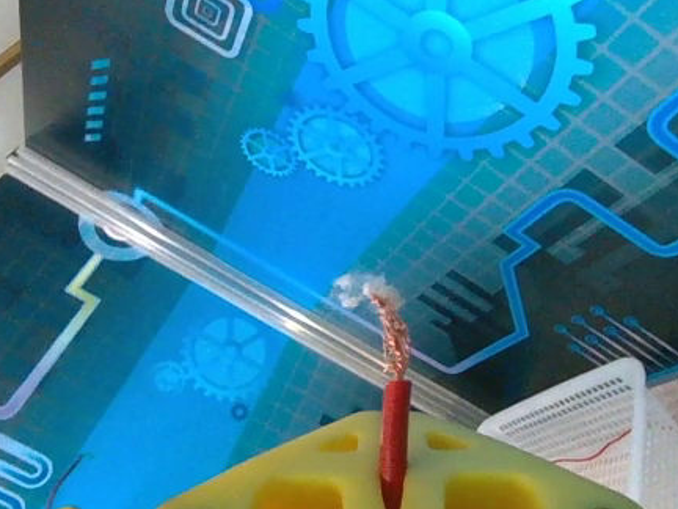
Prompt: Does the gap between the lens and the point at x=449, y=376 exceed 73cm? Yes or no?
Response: yes

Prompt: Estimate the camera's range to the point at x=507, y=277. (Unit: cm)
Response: I'd estimate 78.8cm.

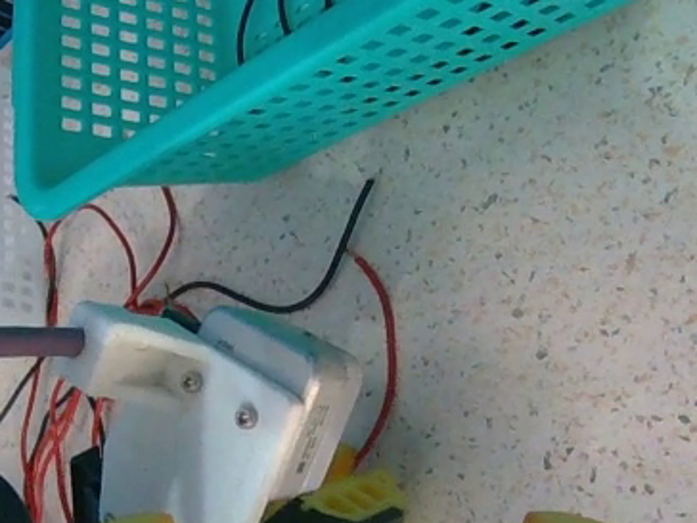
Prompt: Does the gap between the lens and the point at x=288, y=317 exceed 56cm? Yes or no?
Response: no

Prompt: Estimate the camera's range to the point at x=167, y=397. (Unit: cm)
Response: I'd estimate 19.3cm.

